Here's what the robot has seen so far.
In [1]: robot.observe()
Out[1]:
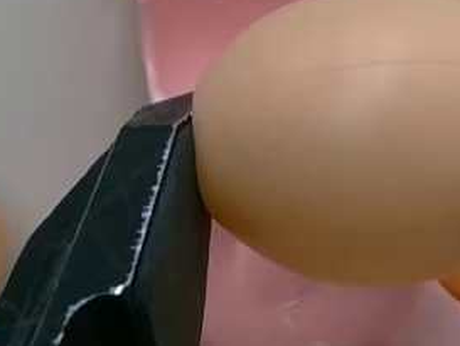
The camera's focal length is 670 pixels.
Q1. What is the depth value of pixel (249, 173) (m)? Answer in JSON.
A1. {"estimate_m": 0.081}

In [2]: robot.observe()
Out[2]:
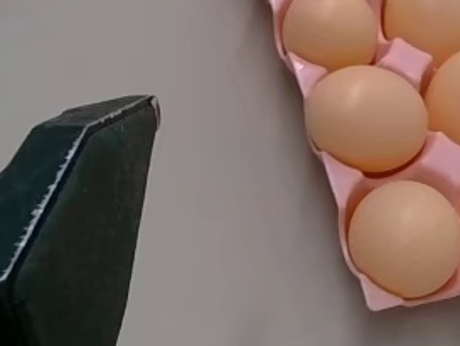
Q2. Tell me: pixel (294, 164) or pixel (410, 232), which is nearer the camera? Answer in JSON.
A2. {"estimate": "pixel (410, 232)"}

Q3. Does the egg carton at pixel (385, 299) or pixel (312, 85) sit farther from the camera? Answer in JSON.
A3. {"estimate": "pixel (312, 85)"}

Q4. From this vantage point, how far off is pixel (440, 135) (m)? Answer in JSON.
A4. {"estimate_m": 0.239}

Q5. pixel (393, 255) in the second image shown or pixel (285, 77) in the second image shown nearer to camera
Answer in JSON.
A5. {"estimate": "pixel (393, 255) in the second image shown"}

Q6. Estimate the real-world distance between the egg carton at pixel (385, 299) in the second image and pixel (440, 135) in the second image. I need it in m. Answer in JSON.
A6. {"estimate_m": 0.066}

